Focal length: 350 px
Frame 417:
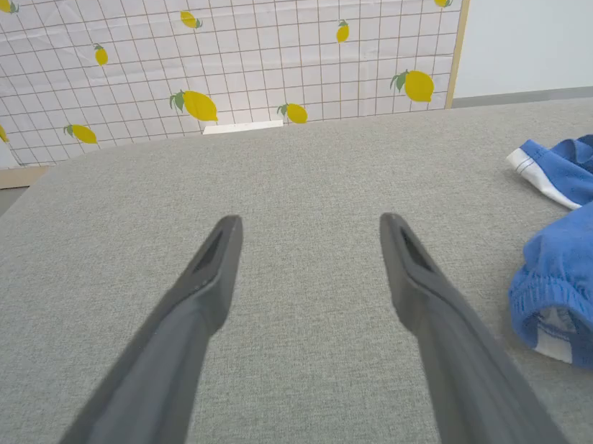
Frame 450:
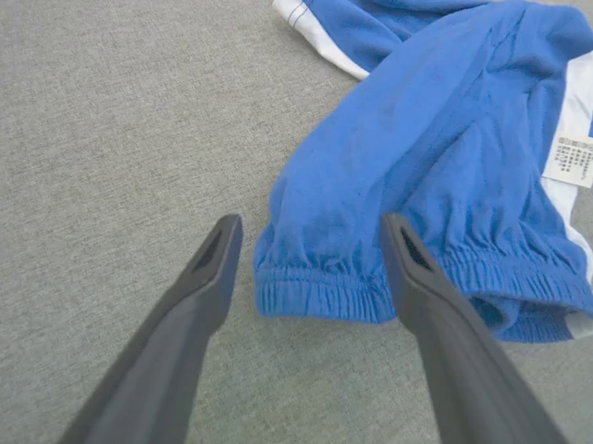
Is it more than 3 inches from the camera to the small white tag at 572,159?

yep

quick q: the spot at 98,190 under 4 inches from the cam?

nope

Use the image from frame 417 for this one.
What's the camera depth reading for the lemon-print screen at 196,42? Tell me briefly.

About 31.9 inches.

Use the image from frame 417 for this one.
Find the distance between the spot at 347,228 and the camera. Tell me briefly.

Estimated at 11.1 inches.

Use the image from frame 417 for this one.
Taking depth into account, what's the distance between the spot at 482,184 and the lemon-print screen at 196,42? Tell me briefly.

It's about 29.8 inches.

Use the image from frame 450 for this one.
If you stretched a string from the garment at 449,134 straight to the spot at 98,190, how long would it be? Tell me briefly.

They're about 6.9 inches apart.

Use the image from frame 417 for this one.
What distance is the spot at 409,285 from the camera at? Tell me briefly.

Roughly 3.3 inches.

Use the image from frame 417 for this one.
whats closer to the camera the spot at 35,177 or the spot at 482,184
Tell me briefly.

Looks like the spot at 482,184.

